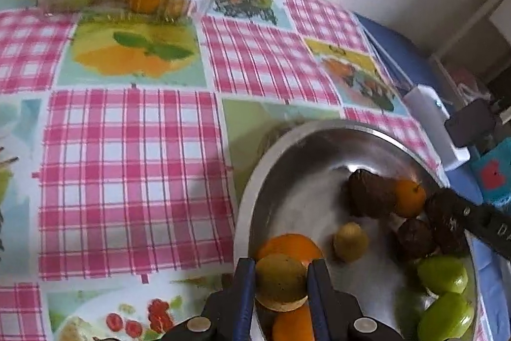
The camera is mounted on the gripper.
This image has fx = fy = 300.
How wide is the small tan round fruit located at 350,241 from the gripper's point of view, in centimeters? 2.5 cm
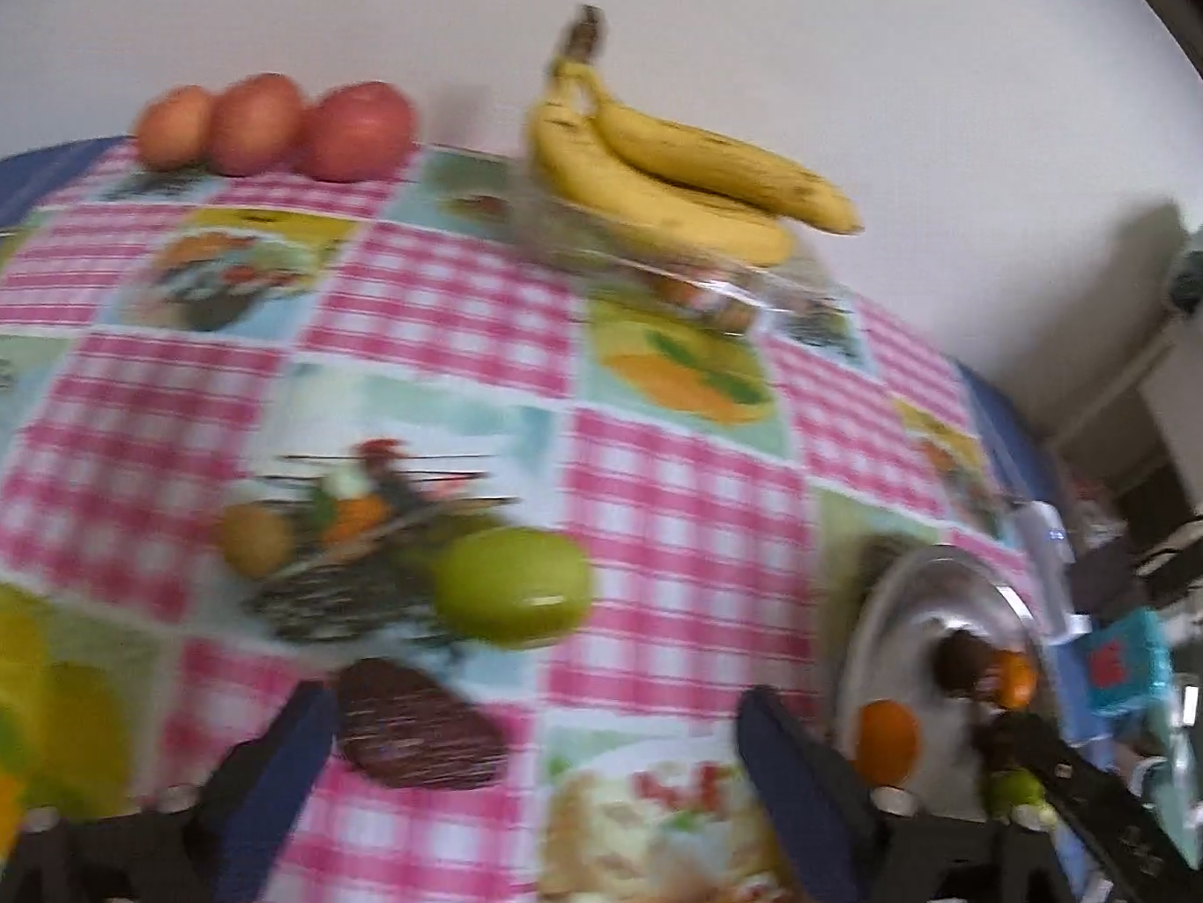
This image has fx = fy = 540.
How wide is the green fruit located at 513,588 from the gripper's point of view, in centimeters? 4.7 cm
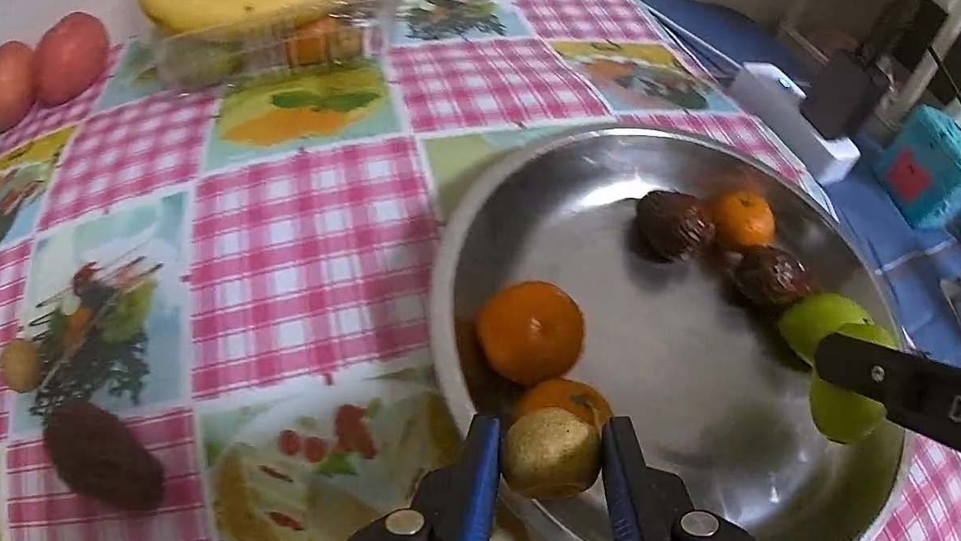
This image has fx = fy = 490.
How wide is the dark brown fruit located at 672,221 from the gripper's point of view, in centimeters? 3.3 cm
